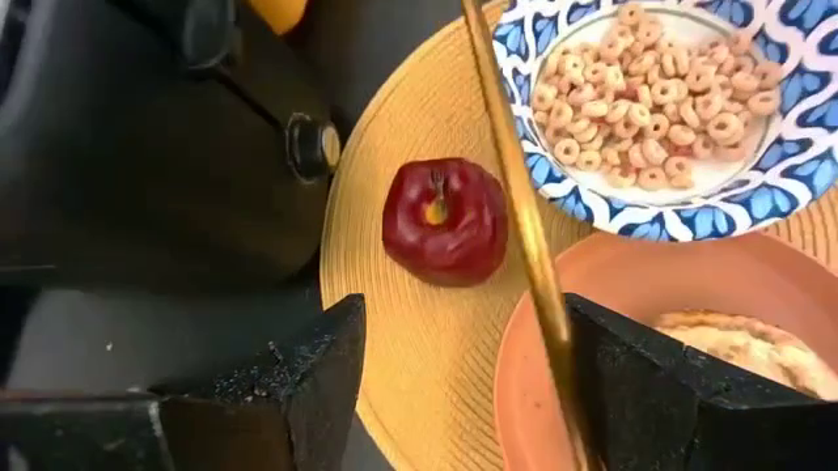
Which way to the blue-and-white dish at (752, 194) from the tool tip, left or right? right
how far ahead along the gripper direction is the blue-and-white dish
Report lengths in mm. 98
